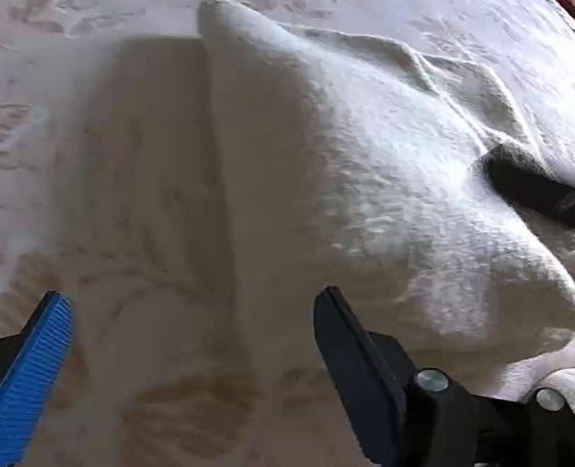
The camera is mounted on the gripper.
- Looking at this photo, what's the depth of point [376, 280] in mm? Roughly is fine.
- about 173 millimetres
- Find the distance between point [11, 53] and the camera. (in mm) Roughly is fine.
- about 239 millimetres
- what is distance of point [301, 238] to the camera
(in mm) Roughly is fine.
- about 180 millimetres
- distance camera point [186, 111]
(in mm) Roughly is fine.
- about 265 millimetres
